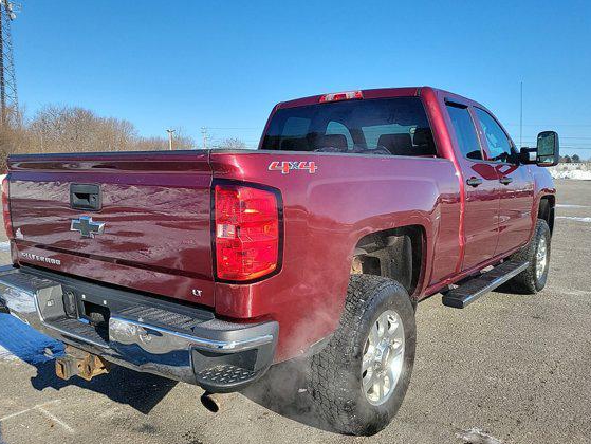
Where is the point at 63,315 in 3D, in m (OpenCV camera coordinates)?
(-1.28, 0.52, 2.63)

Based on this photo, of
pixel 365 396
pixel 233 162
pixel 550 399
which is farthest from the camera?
pixel 550 399

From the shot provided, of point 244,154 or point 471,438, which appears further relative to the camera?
point 471,438

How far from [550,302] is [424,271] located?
2956mm

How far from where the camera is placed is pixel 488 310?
16.7ft

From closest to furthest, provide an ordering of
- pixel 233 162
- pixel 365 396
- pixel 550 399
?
pixel 233 162, pixel 365 396, pixel 550 399

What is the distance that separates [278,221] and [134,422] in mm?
1627

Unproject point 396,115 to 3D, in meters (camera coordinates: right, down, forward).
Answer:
(0.82, -0.86, 3.92)

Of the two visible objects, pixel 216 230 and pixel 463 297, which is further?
pixel 463 297

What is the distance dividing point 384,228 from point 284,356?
37.3 inches

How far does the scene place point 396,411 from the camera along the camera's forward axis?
2.84 metres

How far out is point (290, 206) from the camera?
207 centimetres

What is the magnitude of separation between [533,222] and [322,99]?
2.88 metres

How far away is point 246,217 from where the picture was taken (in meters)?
1.96

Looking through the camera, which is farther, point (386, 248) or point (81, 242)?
point (386, 248)

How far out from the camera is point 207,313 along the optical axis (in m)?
2.07

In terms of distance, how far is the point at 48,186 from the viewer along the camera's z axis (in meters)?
2.70

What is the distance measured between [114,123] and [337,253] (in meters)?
35.2

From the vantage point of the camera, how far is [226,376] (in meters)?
1.97

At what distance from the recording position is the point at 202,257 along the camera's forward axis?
204 cm

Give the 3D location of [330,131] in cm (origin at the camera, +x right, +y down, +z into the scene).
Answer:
(30, -79, 421)

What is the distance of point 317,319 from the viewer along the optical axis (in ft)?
7.54

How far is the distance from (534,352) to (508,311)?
1205 millimetres
